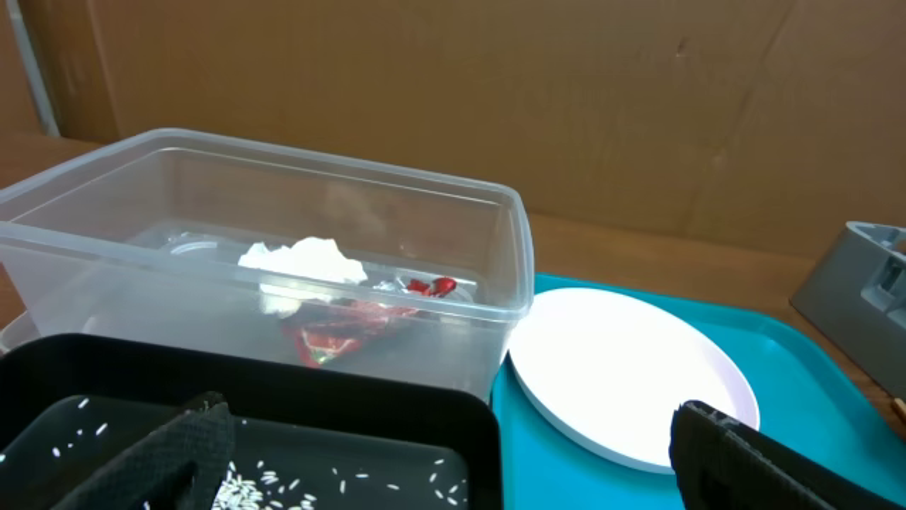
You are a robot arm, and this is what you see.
Q1. Could you tell me how far to the left or right the black tray seen at <331, 425> is from the fingers in cm? A rough figure will do.
A1. 7 left

Q2. How far left or right of the fingertips is the teal tray seen at <818, 417> in cm? A rough figure will do.
A2. 29 right

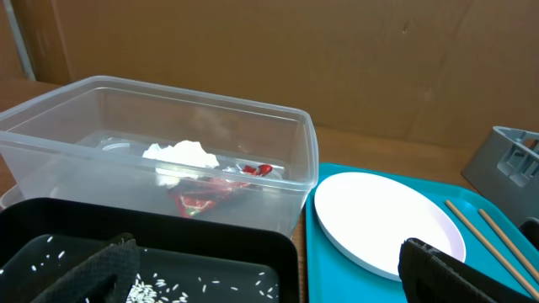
Q3. Could you tell me how far to the left or right the teal tray seen at <343, 283> is from the fingers in cm? A rough figure will do.
A3. 7 right

Q4. How far left or right of the fingertips is the black tray seen at <195, 251> in cm? A rough figure will do.
A4. 8 left

